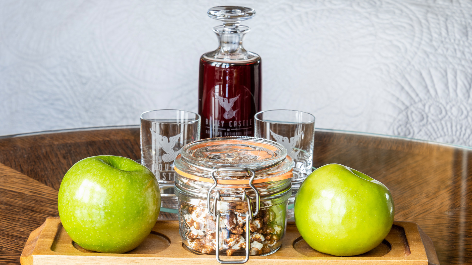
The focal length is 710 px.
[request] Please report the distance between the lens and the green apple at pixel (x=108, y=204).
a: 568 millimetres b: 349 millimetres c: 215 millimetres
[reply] a
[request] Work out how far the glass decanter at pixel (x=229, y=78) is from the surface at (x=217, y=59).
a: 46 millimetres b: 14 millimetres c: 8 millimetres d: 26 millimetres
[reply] d
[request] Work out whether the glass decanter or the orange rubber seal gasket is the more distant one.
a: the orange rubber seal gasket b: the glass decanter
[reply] b
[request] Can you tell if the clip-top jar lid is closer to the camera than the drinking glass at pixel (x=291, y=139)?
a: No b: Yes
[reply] b
